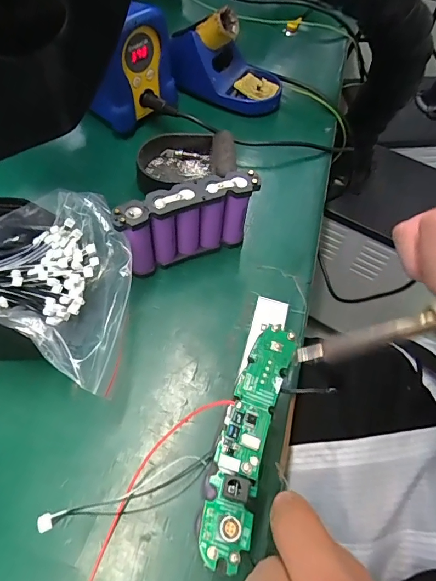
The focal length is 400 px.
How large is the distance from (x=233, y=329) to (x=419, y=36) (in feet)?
1.554

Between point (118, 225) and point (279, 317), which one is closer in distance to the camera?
point (118, 225)

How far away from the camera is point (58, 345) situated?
258 millimetres

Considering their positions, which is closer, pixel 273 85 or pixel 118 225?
pixel 118 225

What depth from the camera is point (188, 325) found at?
0.335 m

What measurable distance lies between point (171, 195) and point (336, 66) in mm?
467

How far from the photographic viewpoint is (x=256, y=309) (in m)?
0.344

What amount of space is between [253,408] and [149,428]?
107mm

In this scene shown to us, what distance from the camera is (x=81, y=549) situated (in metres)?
0.254

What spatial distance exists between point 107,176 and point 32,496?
31.8 centimetres

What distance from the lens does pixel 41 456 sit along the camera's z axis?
0.905 feet

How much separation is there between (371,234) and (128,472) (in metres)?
0.680

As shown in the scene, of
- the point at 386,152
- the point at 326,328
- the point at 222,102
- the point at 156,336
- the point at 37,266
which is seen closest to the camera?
the point at 37,266

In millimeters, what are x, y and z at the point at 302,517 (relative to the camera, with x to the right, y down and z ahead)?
(29, 78, 151)

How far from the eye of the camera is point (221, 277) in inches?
14.23

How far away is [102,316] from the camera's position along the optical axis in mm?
285

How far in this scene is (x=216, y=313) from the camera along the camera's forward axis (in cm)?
34.3

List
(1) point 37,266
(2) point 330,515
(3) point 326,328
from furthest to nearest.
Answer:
(3) point 326,328 → (2) point 330,515 → (1) point 37,266

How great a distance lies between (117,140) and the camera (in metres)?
0.451

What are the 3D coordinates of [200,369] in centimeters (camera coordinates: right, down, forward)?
(-1.4, 5.9, 31.3)

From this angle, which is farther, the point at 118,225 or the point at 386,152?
the point at 386,152

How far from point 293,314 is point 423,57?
0.444 m

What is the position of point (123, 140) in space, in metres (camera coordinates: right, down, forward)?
(-0.110, -0.174, 0.449)
